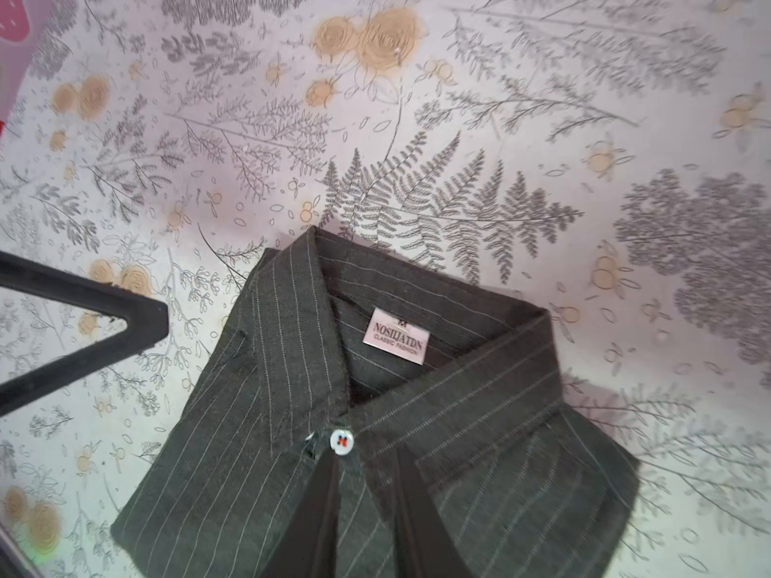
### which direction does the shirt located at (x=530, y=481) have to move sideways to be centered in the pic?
Left.

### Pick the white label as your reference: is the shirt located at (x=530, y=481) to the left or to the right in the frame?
Right.

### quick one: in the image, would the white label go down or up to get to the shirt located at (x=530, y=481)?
Down.

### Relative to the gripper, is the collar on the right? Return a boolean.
True

